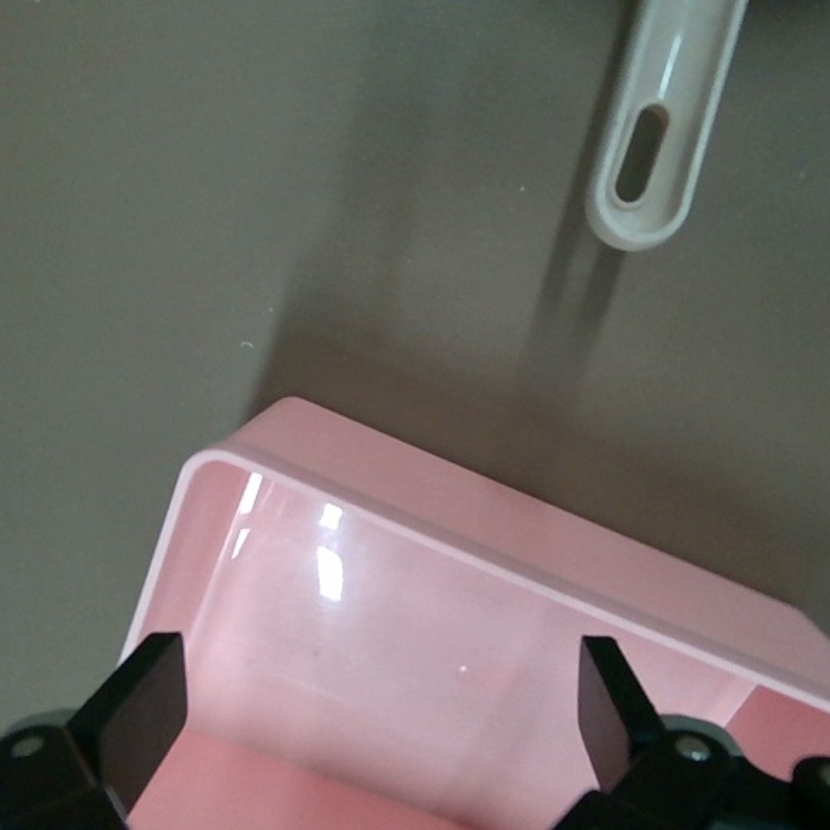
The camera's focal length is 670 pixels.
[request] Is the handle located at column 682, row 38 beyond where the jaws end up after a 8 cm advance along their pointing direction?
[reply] no
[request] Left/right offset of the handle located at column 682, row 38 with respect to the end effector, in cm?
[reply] right: 9.2 cm
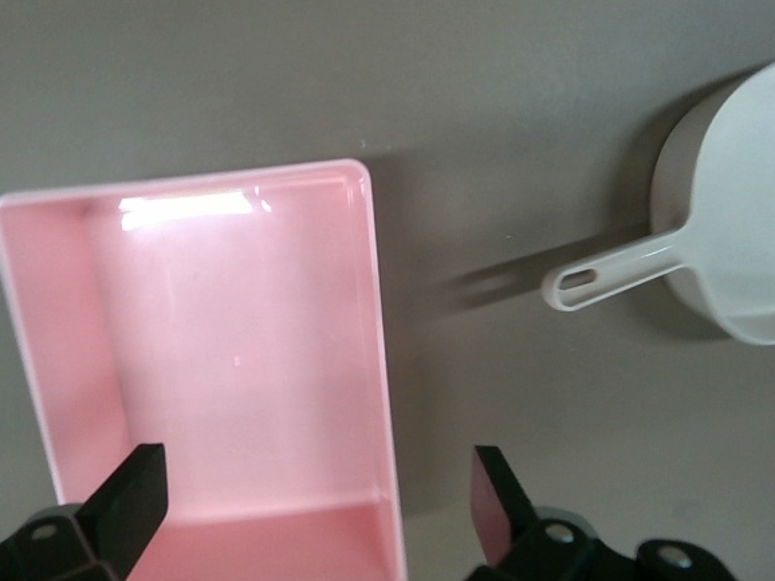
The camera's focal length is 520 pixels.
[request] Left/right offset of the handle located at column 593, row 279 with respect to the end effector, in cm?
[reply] right: 18.4 cm
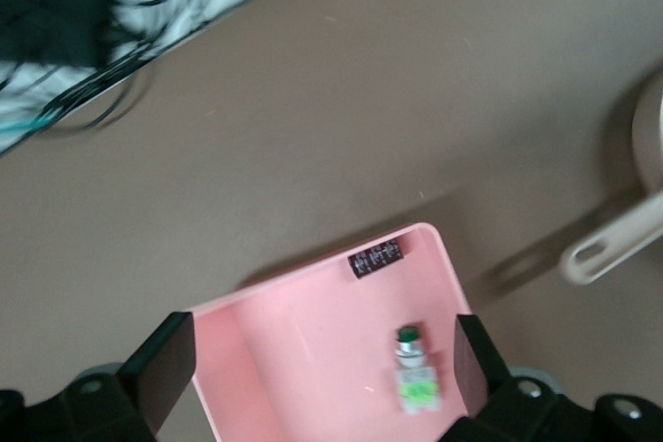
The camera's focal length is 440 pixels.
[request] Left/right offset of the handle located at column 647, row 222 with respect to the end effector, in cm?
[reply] right: 28.3 cm
